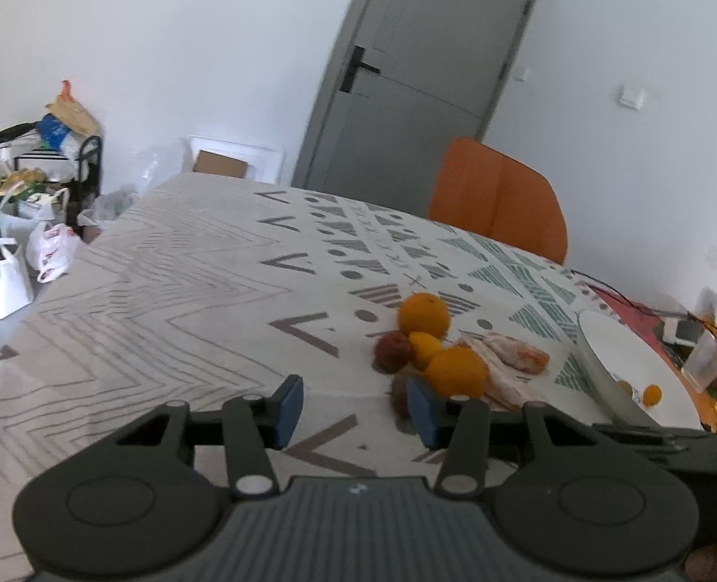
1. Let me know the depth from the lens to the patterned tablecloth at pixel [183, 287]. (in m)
Roughly 0.218m from the viewpoint.
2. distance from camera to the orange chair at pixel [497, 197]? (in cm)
It's about 85.5cm away.
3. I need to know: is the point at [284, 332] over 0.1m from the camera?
yep
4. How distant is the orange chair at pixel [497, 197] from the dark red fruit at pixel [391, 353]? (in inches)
My estimate is 30.7in.
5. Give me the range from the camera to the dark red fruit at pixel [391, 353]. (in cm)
It's 21.8cm away.
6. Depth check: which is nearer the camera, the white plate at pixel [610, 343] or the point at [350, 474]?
The point at [350, 474].
